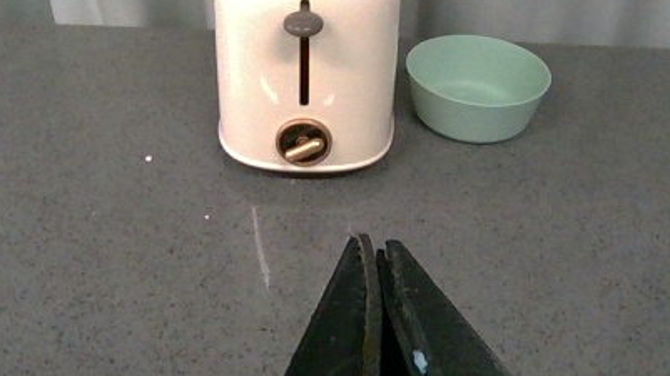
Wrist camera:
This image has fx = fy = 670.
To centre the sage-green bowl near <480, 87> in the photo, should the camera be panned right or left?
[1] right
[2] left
1
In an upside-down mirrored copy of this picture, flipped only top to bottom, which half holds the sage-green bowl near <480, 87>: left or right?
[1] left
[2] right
2
